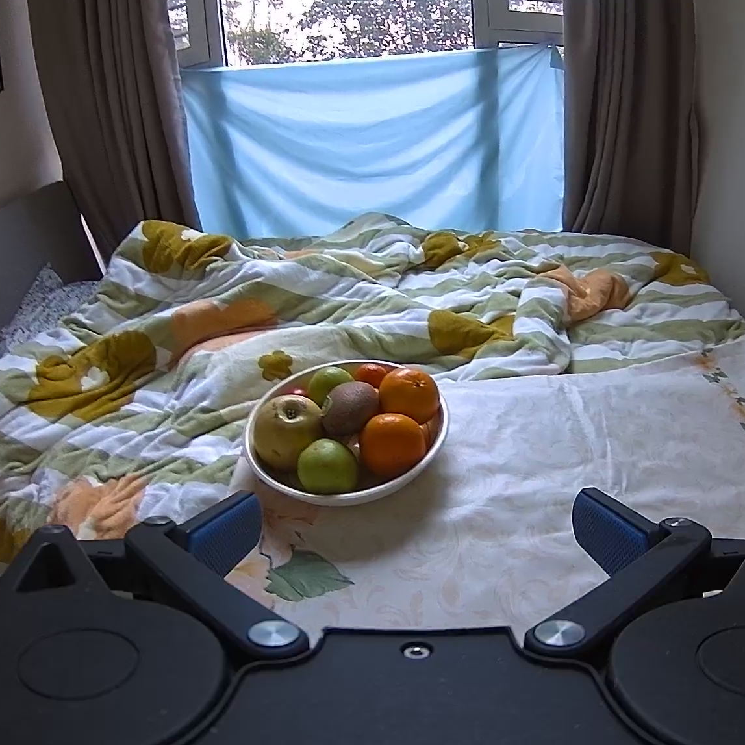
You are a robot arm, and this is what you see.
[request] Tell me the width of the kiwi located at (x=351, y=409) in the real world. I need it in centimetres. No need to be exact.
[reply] 6
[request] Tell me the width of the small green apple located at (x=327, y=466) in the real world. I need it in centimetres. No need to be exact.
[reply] 5
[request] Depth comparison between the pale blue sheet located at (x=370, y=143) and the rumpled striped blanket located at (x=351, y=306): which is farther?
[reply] pale blue sheet
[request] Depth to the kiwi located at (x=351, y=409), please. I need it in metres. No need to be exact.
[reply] 0.41
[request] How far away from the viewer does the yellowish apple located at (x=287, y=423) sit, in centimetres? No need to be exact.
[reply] 41
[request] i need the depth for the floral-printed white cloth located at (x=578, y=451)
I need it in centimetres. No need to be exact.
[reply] 44
